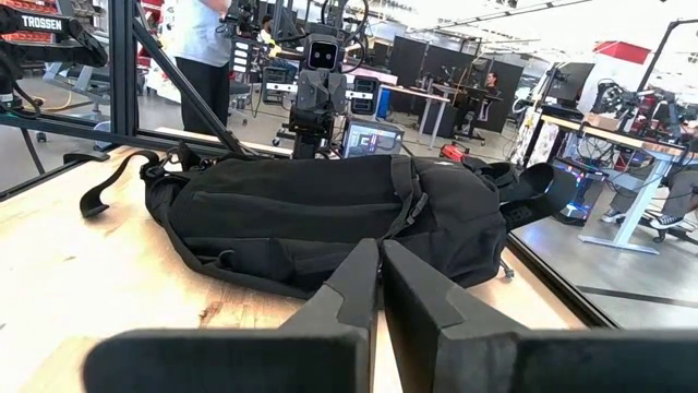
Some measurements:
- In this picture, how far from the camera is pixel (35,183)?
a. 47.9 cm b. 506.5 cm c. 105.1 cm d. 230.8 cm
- a.
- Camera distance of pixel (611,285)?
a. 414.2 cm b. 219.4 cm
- b.
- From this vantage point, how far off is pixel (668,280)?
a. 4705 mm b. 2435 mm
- b.
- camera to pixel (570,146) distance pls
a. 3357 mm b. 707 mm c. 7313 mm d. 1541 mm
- a.
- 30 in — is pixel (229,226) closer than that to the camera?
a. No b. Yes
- b.
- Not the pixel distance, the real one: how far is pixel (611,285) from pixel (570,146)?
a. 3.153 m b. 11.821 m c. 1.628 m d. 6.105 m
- c.
